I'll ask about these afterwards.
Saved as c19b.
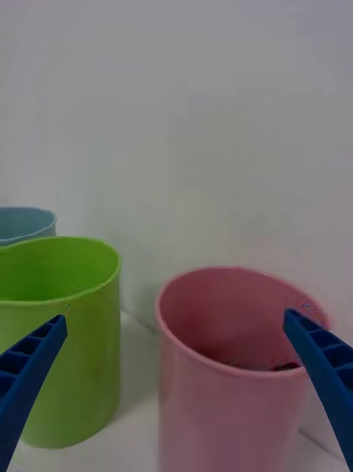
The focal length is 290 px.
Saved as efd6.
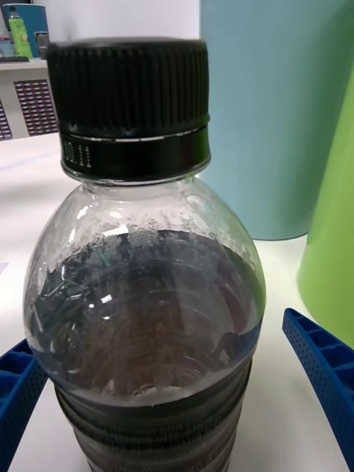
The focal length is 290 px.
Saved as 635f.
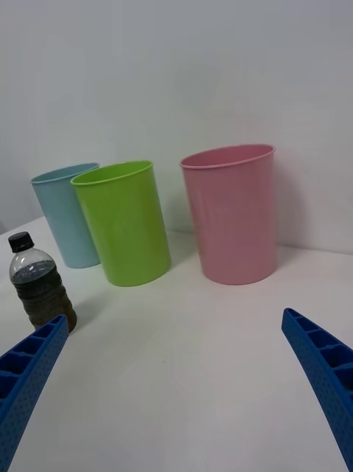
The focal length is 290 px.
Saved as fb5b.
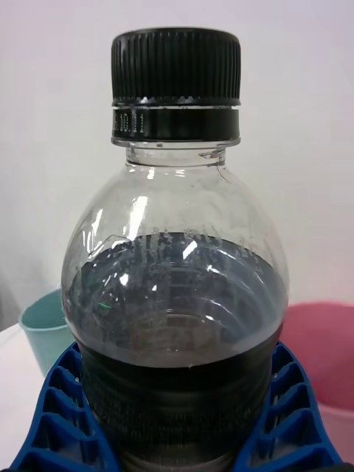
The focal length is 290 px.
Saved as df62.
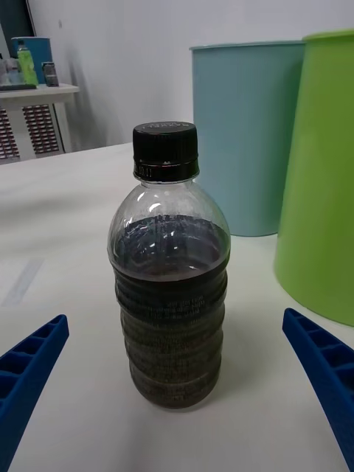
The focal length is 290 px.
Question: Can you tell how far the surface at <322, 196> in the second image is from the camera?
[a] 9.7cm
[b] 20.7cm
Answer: b

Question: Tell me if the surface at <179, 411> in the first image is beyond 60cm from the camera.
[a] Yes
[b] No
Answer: b

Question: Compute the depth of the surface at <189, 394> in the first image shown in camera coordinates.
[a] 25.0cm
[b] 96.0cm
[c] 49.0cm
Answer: a

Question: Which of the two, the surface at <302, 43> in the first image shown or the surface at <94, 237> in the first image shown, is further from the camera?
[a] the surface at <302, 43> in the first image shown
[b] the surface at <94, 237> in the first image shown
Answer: b

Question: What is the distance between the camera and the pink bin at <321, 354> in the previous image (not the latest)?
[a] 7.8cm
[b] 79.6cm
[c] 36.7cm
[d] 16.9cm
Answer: c

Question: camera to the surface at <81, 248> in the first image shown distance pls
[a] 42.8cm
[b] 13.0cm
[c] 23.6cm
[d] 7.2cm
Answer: a

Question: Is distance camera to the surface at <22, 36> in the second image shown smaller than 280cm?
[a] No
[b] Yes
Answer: b

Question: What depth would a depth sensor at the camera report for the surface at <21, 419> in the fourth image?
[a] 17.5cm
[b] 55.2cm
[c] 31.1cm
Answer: b

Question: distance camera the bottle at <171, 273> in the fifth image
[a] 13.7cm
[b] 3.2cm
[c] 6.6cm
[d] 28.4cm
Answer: a

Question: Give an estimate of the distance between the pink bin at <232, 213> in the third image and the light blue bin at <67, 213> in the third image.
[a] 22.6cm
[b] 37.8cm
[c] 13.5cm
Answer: b

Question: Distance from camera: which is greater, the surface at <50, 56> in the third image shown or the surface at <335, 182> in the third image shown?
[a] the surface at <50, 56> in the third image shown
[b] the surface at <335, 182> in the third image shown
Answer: a

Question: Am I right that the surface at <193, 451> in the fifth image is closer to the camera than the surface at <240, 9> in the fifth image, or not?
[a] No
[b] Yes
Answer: b

